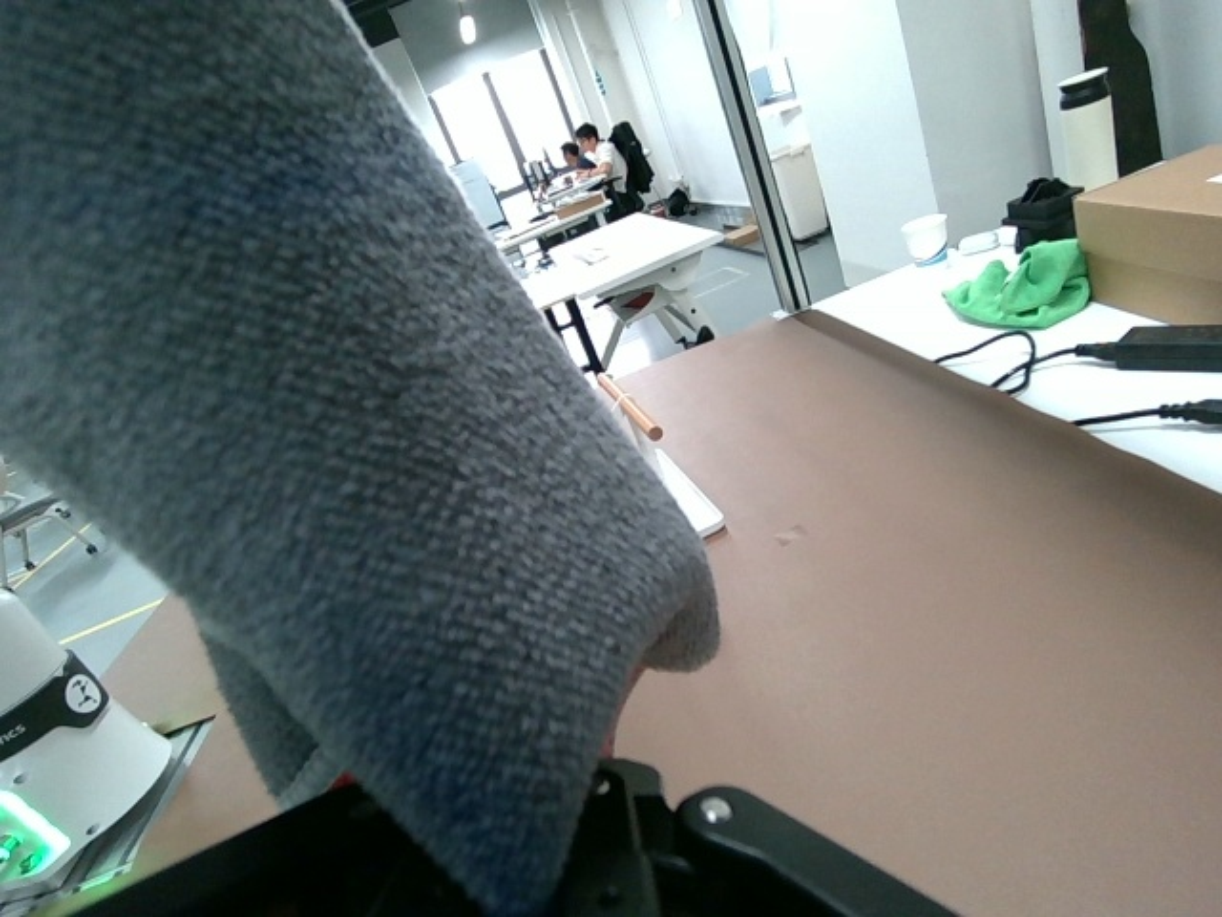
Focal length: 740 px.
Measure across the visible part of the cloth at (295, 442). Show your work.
Physical span ~ 6.3 cm
Opposite edges: (133, 552), (522, 290)
Apparent span = sqrt((522 - 133)**2 + (552 - 290)**2) = 469 px
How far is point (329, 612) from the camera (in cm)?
9.1
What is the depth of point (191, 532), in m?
0.09
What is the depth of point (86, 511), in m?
0.09
